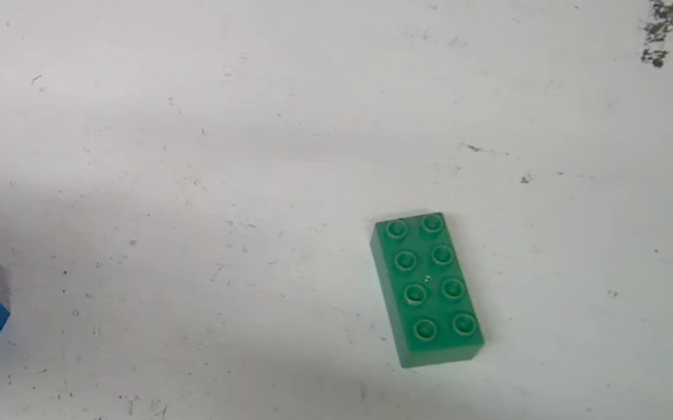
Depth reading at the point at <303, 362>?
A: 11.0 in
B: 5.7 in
A

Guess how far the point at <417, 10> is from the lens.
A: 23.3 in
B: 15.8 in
B

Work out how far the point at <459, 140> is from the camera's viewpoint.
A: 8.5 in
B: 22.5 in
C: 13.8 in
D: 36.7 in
C

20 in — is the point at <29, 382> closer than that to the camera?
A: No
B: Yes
B

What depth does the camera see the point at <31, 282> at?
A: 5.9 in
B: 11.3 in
B

